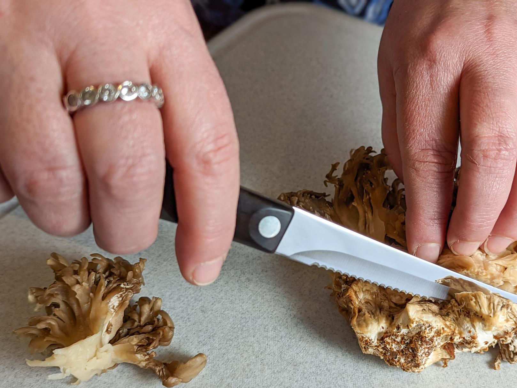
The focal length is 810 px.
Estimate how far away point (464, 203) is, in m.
0.230
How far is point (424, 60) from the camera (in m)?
0.234
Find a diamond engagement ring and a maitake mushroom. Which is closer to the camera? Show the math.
Diamond engagement ring: pixel (113, 94), depth ≈ 17.4 cm
Maitake mushroom: pixel (420, 315), depth ≈ 23.9 cm
Comparison: 17.4 < 23.9
Closer to the camera: diamond engagement ring
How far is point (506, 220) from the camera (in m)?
0.239
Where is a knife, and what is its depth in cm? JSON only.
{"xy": [333, 247], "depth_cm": 22.9}
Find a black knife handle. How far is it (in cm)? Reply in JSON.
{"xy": [249, 218], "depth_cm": 21.6}
